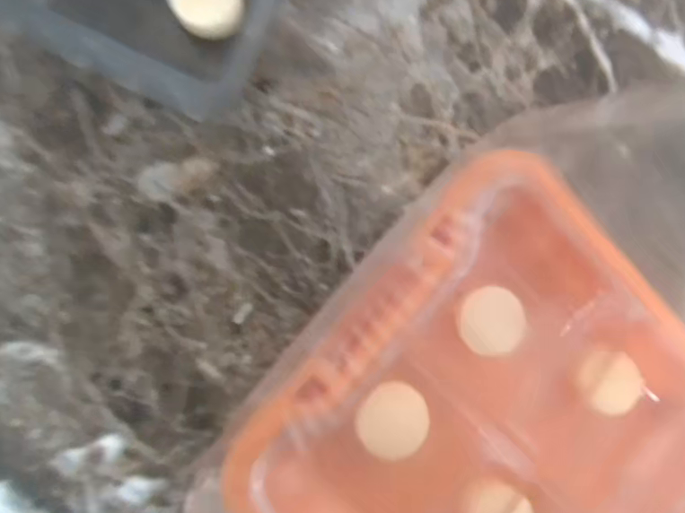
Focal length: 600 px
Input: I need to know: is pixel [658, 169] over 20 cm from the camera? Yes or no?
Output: no
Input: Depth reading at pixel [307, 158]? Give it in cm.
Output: Estimated at 11.2 cm.
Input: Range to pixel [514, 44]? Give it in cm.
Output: 11.7 cm.
